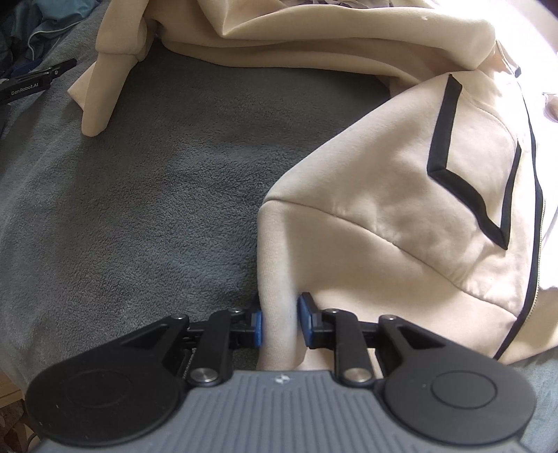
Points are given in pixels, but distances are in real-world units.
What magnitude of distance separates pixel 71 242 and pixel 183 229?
0.348ft

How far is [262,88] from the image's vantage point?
0.709ft

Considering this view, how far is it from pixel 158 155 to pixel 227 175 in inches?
2.51

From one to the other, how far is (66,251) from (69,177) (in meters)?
0.068

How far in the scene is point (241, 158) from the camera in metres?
0.200

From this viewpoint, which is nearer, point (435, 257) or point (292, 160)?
point (435, 257)

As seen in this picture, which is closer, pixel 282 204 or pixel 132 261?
pixel 282 204

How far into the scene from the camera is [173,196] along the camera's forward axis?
0.614ft

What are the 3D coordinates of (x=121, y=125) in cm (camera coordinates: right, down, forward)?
(-15.0, -10.1, 18.9)

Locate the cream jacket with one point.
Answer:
[401,216]

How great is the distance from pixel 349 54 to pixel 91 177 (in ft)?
0.859

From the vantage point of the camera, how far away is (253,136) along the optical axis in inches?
8.11

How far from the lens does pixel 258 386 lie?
0.183ft

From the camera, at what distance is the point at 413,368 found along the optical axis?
56 millimetres

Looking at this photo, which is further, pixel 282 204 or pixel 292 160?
pixel 292 160

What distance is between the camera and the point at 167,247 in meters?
0.180

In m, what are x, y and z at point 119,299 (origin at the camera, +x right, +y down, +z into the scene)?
(-0.126, 0.050, 0.165)

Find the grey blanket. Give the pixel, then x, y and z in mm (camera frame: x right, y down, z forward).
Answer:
(157, 209), at (-98, -20, 184)

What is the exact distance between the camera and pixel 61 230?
162 millimetres
